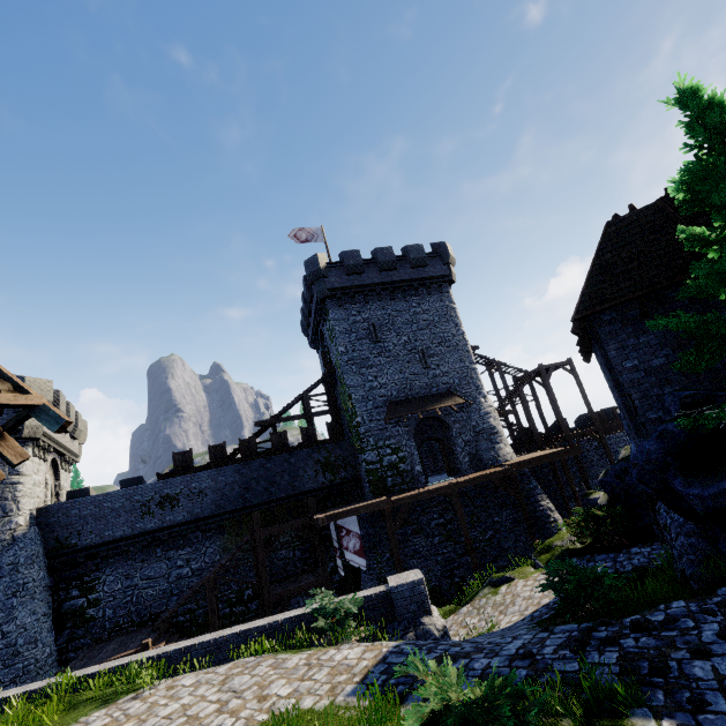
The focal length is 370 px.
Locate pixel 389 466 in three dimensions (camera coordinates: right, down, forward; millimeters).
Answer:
(1700, 6548, 23387)

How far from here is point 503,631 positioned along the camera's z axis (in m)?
9.21

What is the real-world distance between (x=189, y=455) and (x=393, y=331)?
1574cm

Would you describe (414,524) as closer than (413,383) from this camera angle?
Yes

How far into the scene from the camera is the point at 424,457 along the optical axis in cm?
3214

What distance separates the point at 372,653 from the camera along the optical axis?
6.85m

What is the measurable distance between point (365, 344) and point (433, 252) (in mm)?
9673

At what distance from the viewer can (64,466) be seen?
82.3 ft

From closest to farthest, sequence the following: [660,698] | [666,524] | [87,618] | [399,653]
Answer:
[660,698] → [399,653] → [666,524] → [87,618]

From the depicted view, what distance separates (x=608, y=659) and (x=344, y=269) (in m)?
24.8

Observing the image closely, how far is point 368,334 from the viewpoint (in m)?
26.1

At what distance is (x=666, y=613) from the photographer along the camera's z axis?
19.5 ft

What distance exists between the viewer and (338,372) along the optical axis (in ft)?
85.6

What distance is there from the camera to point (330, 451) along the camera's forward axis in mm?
24968

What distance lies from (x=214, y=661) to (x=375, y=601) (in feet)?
14.9

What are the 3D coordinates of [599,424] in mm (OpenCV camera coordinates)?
(20127, 5168, 31293)

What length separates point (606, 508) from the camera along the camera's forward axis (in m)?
14.2

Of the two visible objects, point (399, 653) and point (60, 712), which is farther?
point (60, 712)

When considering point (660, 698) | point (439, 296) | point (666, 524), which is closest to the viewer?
point (660, 698)

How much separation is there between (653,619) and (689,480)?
258 centimetres

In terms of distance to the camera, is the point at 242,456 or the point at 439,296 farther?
the point at 439,296

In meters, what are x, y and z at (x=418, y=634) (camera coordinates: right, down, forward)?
(1.47, 7.16, 9.80)

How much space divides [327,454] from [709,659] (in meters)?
21.5
